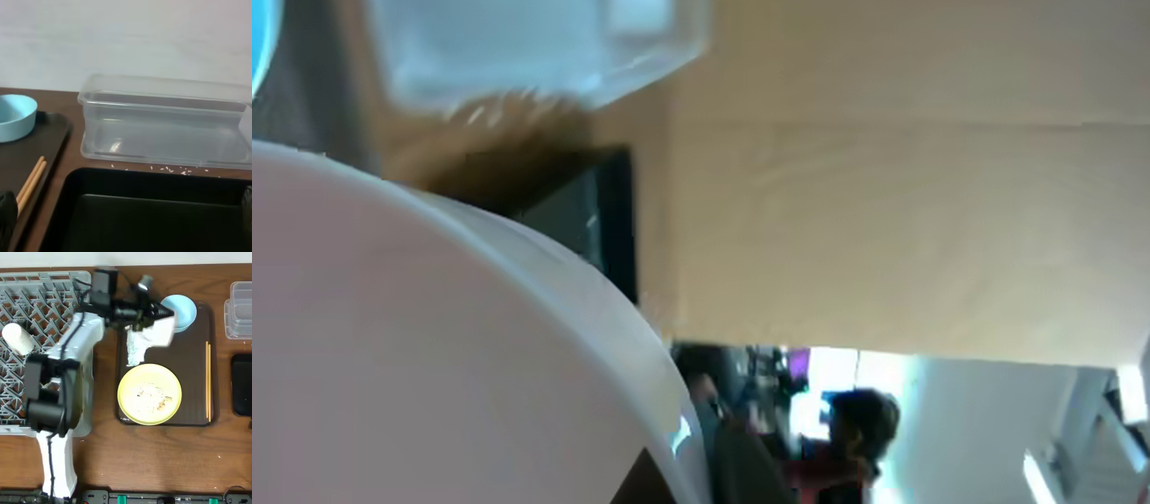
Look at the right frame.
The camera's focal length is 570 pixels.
Q1. What depth does the camera see the bowl at (359,364) at, in centimeters? Leave out the unit.
A1. 10.5

Q2. please estimate depth for pixel (932,14)
I need it in centimeters. Leave out the unit.
A2. 77.3

Q3. Which is nearer to us in this shot, pixel (567,448) or pixel (788,254)?
A3. pixel (567,448)

Q4. Estimate the distance between the camera and pixel (852,282). I need it in centimeters. Leave out the unit.
A4. 94.0

Q5. I want to know how far pixel (1032,225) is from the camera. I need it in centimeters. Leave out the unit.
A5. 86.1

Q6. Measure the bowl at (359,364) to pixel (852,282), straight line. I need it in centimeters. Leave out the unit.
A6. 89.2

Q7. I'd like the distance from the camera to pixel (1014,289). I need it in centimeters. Leave out the unit.
A7. 90.6

